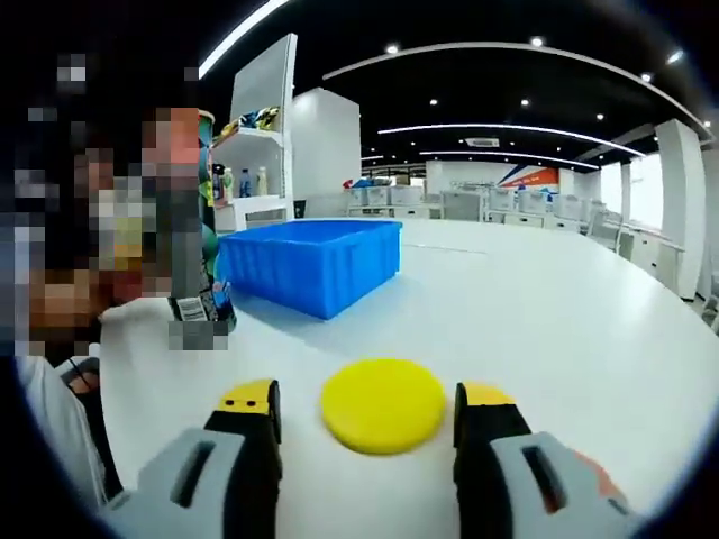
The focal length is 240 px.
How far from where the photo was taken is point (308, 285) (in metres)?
0.215

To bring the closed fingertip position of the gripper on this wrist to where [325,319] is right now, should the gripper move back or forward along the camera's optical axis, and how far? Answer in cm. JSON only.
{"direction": "forward", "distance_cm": 9.1}

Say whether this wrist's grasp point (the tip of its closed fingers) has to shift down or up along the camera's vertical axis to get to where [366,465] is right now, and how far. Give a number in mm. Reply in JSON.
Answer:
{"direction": "down", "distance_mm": 35}

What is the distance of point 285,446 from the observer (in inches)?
3.52

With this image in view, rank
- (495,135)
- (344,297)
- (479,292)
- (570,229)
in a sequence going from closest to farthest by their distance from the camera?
(344,297)
(479,292)
(570,229)
(495,135)

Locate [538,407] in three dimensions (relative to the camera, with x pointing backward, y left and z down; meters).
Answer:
(-0.097, -0.099, 0.081)

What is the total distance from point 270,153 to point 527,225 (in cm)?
222.2

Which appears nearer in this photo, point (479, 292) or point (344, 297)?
point (344, 297)

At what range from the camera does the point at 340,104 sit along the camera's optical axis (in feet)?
9.549

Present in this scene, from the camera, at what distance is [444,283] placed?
11.75 inches

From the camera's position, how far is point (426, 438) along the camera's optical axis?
3.67 inches

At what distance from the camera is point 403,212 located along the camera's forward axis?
254.8cm

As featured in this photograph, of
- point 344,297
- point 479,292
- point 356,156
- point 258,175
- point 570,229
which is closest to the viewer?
point 344,297

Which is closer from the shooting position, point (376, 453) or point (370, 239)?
point (376, 453)

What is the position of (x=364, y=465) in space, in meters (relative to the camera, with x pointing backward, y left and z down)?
(-0.082, 0.003, 0.090)

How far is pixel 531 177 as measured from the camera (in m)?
5.167

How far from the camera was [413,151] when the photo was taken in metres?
5.347

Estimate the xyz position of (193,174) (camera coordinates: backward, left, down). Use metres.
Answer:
(-0.138, 0.142, -0.077)

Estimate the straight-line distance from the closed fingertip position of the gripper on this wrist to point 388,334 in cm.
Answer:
6.7

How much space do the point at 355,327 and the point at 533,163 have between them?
7286 millimetres

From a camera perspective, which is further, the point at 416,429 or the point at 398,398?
the point at 398,398

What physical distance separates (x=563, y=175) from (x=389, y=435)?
302.09 inches

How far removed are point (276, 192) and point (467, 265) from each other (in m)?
1.193

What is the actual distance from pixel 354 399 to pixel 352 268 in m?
0.139

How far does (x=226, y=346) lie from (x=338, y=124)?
3.555m

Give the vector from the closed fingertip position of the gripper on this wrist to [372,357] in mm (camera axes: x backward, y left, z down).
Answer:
(-37, 11, 8)

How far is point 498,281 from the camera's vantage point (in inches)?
11.65
